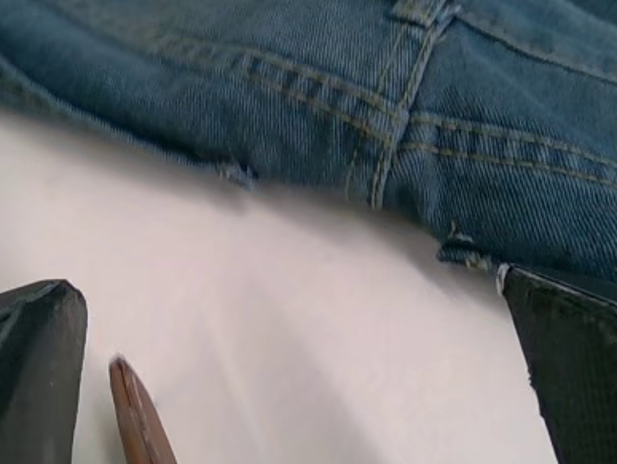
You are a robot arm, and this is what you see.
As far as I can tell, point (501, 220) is 17.4 centimeters from the camera.
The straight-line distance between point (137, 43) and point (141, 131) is 3.4 centimeters.
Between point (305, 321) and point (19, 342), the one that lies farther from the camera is point (305, 321).
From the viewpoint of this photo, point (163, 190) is 19.2 centimeters away.
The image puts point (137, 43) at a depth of 20.5 centimeters.
